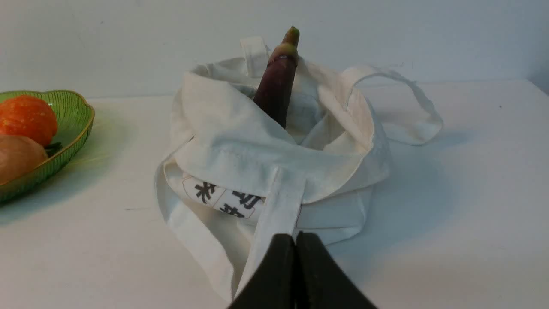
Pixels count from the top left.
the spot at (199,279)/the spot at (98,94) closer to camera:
the spot at (199,279)
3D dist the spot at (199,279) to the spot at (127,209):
11.1 cm
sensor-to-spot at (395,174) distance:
36.9 cm
